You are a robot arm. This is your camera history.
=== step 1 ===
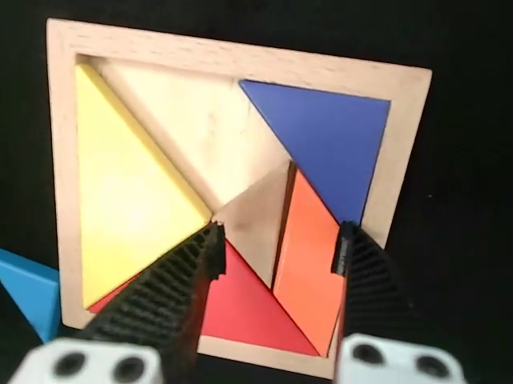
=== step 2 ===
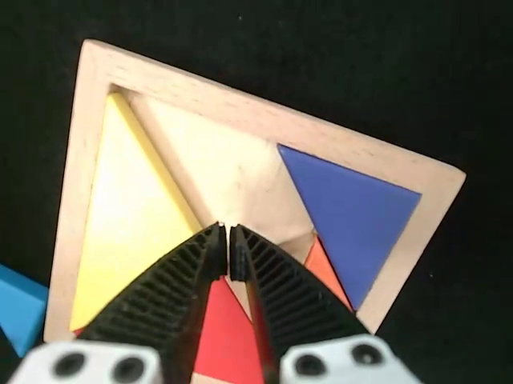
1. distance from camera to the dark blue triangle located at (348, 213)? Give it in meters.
0.120m
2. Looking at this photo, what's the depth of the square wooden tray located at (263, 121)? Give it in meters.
0.115m
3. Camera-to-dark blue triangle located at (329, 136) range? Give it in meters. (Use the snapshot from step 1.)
0.117m
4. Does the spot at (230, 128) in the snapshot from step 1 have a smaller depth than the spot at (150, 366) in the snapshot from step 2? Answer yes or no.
No
